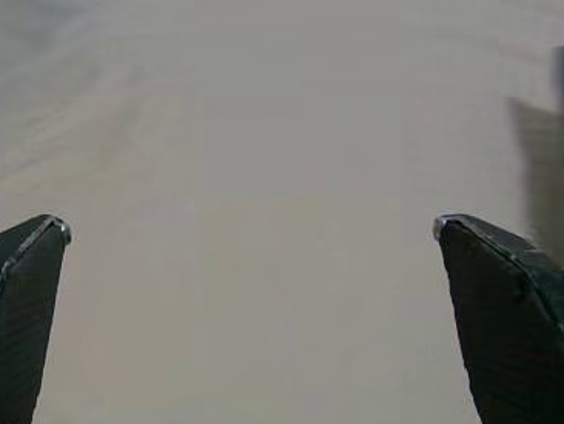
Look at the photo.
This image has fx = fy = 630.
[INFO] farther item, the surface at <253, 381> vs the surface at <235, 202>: The surface at <235, 202>
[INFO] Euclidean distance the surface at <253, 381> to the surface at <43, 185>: 27 cm
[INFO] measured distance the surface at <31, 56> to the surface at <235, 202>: 35 cm
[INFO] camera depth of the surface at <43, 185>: 56 cm
